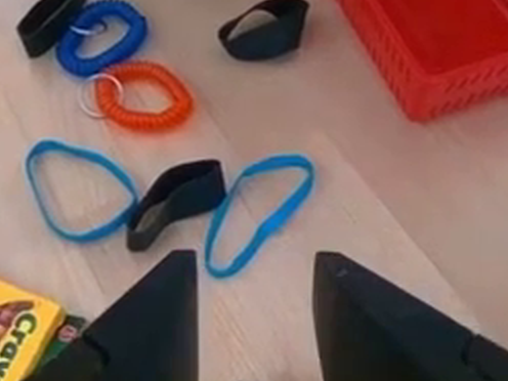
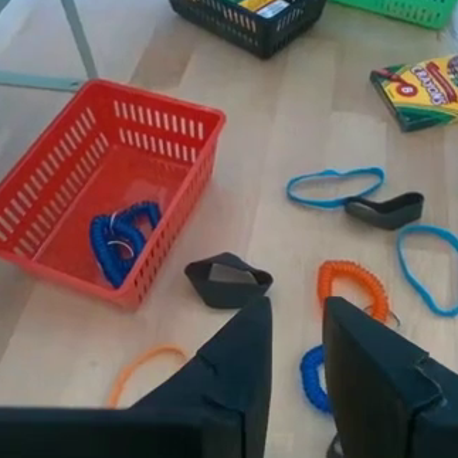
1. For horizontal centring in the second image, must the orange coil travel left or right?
left
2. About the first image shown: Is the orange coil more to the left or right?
left
